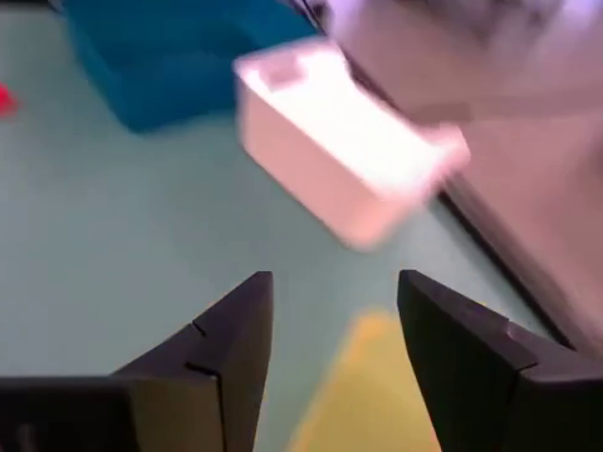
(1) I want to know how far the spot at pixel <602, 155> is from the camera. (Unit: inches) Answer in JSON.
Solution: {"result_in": 91.7}
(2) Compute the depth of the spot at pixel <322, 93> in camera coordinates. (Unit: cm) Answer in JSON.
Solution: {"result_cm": 45.8}
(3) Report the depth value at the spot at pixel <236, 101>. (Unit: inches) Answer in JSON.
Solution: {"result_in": 17.6}
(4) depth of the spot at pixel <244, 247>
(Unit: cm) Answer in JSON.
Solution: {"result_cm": 35.7}
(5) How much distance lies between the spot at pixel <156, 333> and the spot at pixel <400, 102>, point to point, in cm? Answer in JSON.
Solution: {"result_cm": 209.6}
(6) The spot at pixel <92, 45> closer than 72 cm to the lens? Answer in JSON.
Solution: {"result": true}
